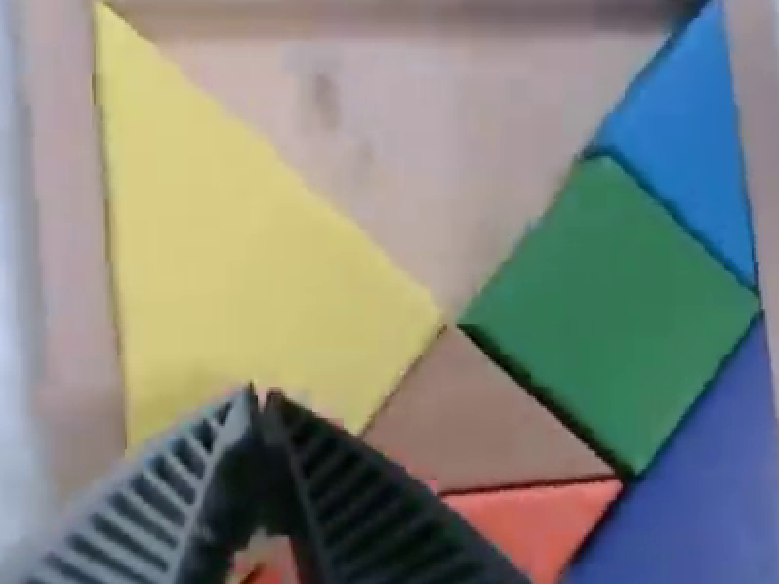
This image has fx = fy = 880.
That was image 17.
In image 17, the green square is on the right.
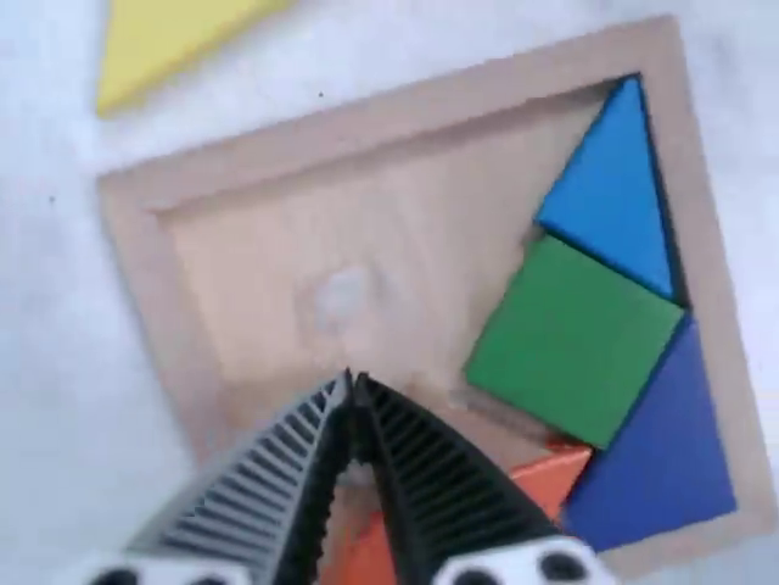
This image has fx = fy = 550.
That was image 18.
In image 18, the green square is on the right.
